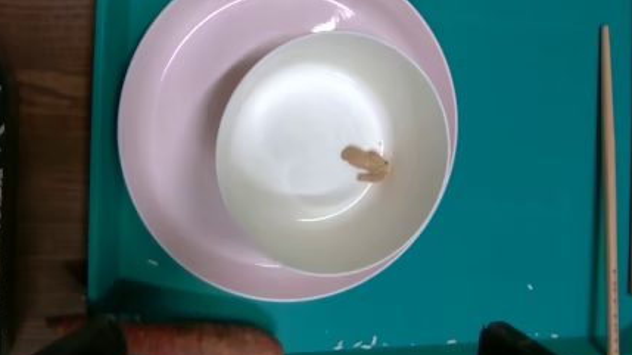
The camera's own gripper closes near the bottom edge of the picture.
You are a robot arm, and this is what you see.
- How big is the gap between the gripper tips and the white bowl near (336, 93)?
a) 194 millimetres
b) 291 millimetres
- a
